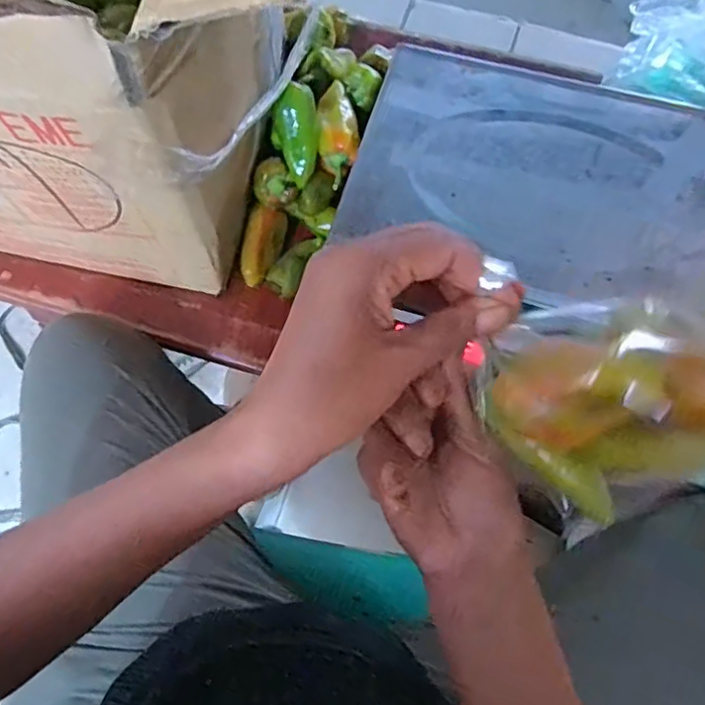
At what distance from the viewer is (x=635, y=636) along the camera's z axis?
1.597 ft

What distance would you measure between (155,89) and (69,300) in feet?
1.05

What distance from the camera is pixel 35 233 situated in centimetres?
56.8

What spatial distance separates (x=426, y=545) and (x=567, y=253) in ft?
1.00

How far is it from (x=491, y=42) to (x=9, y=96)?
0.99m

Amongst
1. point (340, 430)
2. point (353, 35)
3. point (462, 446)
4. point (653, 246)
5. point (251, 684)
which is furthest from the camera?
point (353, 35)

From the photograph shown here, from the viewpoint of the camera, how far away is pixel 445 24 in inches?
45.70

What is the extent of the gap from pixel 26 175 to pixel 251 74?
0.642 ft

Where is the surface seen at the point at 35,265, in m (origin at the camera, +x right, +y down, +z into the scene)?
(-0.334, -0.091, 0.638)

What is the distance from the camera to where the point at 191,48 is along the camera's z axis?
0.39 meters

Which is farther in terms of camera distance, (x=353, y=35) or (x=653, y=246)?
(x=353, y=35)

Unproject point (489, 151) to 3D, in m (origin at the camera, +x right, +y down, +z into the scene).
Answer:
(0.119, -0.176, 0.548)

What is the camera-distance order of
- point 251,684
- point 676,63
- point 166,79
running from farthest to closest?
point 676,63 > point 166,79 > point 251,684

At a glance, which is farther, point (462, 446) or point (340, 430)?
point (462, 446)

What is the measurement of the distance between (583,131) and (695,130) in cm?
9.4

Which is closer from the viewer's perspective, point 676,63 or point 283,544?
point 283,544

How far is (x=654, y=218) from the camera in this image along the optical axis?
524 millimetres

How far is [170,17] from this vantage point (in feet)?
1.06

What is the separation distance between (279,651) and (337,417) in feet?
0.63

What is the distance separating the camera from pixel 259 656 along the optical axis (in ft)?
1.18

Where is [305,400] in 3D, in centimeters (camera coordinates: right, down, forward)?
(-2.0, 2.0, 25.2)

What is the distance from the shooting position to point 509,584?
30.8 centimetres

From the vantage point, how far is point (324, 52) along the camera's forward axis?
24.40 inches
